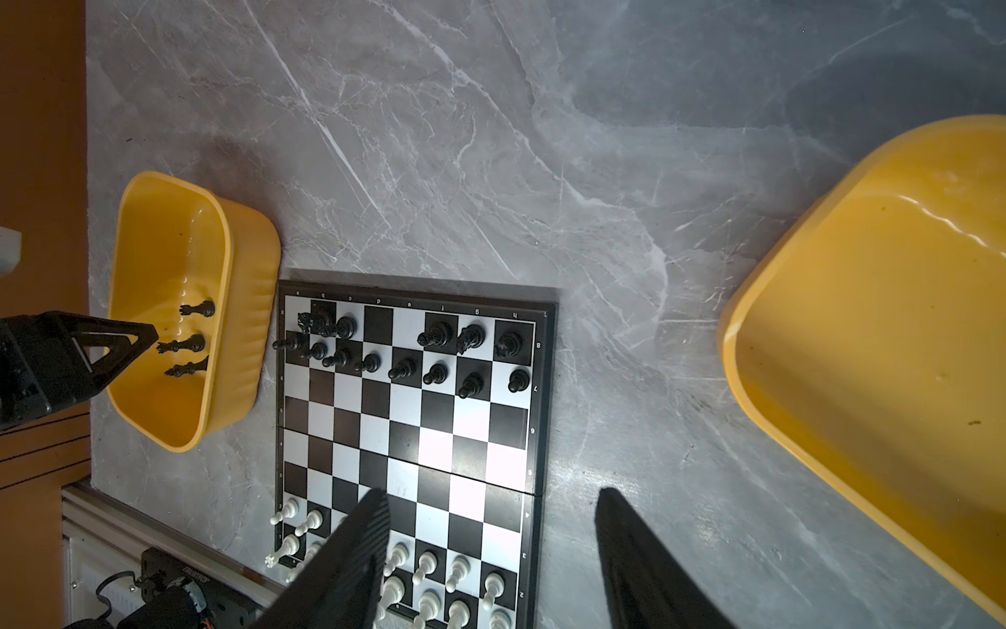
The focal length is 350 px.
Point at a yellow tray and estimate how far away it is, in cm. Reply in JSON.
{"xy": [197, 247], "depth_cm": 41.2}
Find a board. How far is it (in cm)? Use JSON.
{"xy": [452, 453], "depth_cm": 30.1}
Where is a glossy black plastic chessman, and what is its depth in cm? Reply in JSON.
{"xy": [194, 344], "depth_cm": 41.1}
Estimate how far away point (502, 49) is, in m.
0.287
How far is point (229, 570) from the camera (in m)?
0.436
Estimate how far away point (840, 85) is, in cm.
21.9
